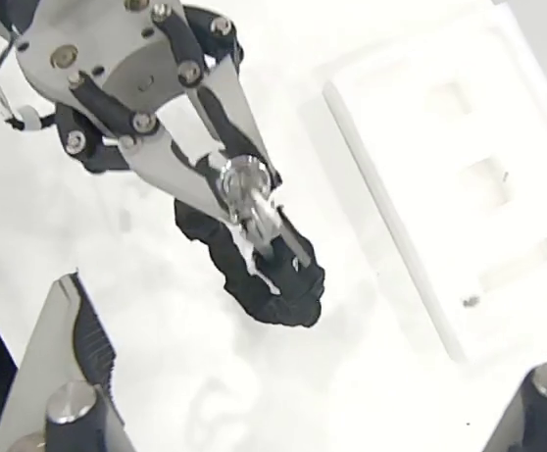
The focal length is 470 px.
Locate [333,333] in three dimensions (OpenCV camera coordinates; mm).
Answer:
(55, 106, 453)

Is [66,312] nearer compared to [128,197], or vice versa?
[66,312]

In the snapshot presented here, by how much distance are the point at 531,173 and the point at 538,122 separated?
54 mm

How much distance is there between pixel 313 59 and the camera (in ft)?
1.615

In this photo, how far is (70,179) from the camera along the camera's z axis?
0.471 m

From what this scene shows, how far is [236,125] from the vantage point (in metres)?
0.189

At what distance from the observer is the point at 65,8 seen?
21.7 cm

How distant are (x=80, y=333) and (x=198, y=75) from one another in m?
0.122

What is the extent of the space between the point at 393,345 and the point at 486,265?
0.398ft

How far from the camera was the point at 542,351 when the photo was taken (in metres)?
0.449

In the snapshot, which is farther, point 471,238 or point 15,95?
point 15,95

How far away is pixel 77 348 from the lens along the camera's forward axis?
0.104 metres

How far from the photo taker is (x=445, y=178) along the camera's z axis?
0.443 metres

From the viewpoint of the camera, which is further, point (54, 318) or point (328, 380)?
point (328, 380)

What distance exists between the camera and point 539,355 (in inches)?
17.65

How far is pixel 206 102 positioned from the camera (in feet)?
0.641

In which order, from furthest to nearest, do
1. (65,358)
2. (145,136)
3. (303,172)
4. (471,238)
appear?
1. (303,172)
2. (471,238)
3. (145,136)
4. (65,358)

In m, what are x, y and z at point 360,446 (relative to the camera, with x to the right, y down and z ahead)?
(0.080, 0.215, 0.437)

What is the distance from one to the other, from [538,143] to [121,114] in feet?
1.364

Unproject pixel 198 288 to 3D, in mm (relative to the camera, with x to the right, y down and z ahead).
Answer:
(-75, 61, 458)

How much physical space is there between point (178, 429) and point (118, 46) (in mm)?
355

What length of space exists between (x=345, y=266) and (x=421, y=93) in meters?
0.185

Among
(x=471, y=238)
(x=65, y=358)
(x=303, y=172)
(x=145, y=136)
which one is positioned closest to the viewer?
(x=65, y=358)
